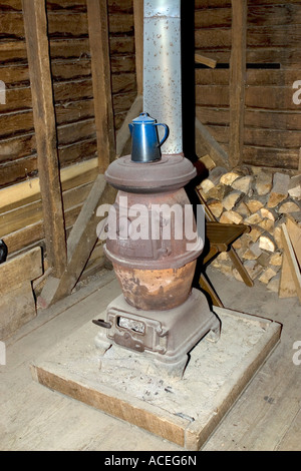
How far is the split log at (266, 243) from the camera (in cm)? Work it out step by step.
Edges: (267, 236), (267, 251)
Physical size ≈ 12.5 cm
Size in the image = 251 - 236 = 15 px
Focal length ≈ 470 px
Depth = focal length · physical size / size in the image = 470 · 12.5 / 15 = 391.7 cm
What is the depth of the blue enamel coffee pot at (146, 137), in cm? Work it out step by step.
Edges: (146, 112), (146, 163)
Physical size ≈ 26.7 cm
Size in the image = 163 - 112 = 51 px
Depth = focal length · physical size / size in the image = 470 · 26.7 / 51 = 246.1 cm
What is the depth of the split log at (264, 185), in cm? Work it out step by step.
Edges: (263, 171), (263, 196)
Physical size ≈ 20.8 cm
Size in the image = 196 - 171 = 25 px
Depth = focal length · physical size / size in the image = 470 · 20.8 / 25 = 391.0 cm
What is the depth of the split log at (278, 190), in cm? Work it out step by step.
Edges: (282, 173), (274, 208)
Physical size ≈ 29.5 cm
Size in the image = √((282 - 274)² + (208 - 173)²) = 36 px
Depth = focal length · physical size / size in the image = 470 · 29.5 / 36 = 385.1 cm
